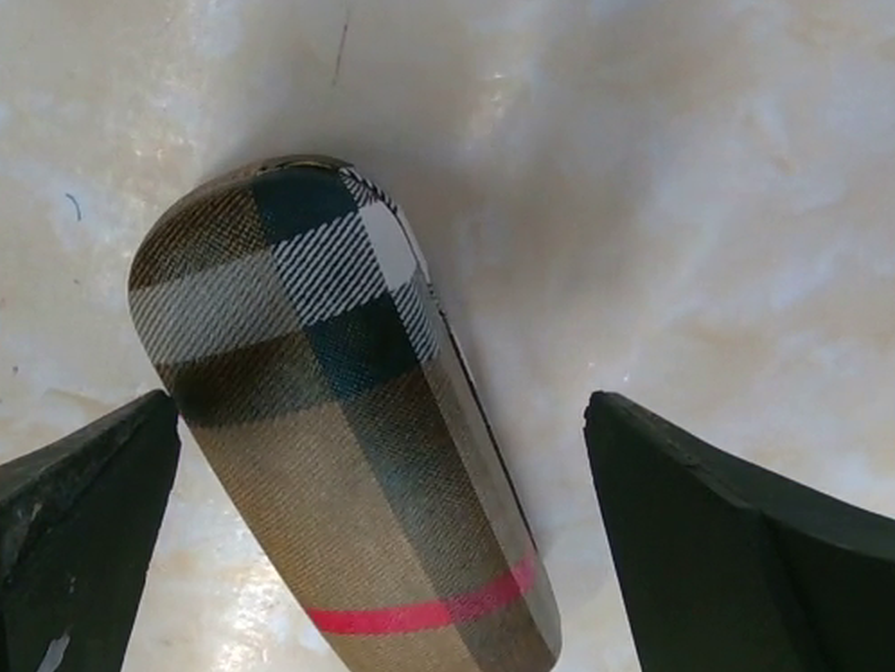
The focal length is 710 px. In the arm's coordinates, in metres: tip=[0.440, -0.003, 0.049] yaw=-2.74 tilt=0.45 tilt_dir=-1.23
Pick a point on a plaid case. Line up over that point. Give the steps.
Plaid case: at (290, 322)
Going straight down, the gripper lands at: (386, 406)
Error right in the image ~ -0.018 m
Error up in the image ~ 0.022 m
Image right, in the arm's axes = (cos(yaw), sin(yaw)) = (cos(-2.74), sin(-2.74)) = (-0.920, -0.391)
Image up, in the arm's axes = (-sin(yaw), cos(yaw)) = (0.391, -0.920)
Move = error right * image right + error up * image up = -0.018 * (-0.920, -0.391) + 0.022 * (0.391, -0.920) = (0.025, -0.013) m
New position = tip + move = (0.440, -0.003) + (0.025, -0.013) = (0.465, -0.016) m
Length of the move = sqrt(0.025**2 + (-0.013)**2) = 0.028 m
Lined up before moving (within 0.02 m)? 0.028 >= 0.02, so no
